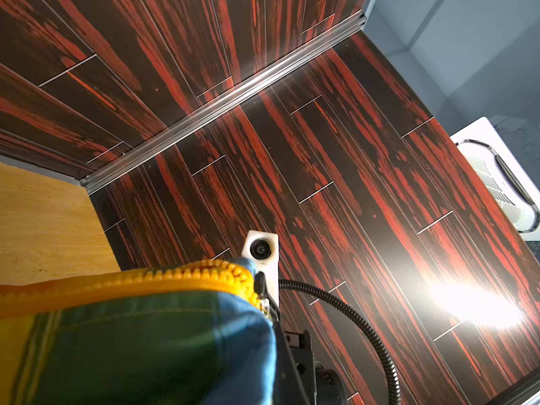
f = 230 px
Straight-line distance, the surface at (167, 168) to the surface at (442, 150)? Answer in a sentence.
It's about 30.6 inches.
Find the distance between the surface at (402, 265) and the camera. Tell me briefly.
About 23.7 inches.
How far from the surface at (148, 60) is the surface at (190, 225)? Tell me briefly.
Roughly 14.6 inches.
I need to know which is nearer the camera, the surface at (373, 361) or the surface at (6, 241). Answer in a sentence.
The surface at (6, 241) is in front.
